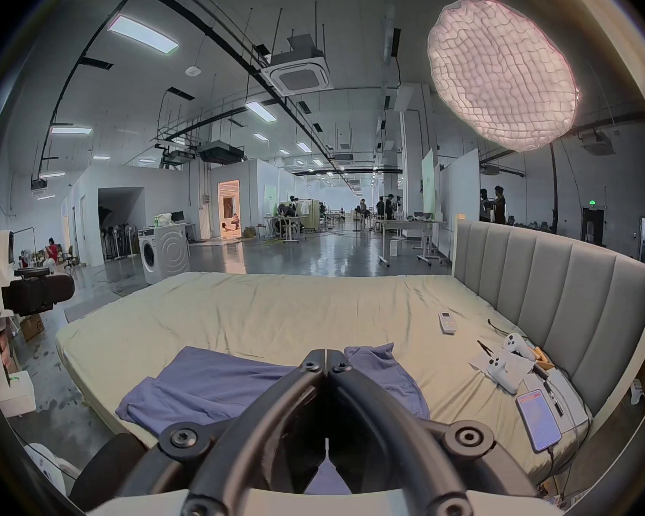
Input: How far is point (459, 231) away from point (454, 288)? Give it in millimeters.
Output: roughly 340mm
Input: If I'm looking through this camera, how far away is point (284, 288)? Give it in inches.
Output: Point (284, 288) sits about 41.4in away.
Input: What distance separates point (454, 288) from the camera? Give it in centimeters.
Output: Its depth is about 92.4cm.
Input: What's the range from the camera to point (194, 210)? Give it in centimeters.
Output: Its depth is about 683.5cm.
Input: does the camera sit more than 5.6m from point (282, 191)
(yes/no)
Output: Yes
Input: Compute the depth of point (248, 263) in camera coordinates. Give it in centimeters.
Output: 388.6cm or so.
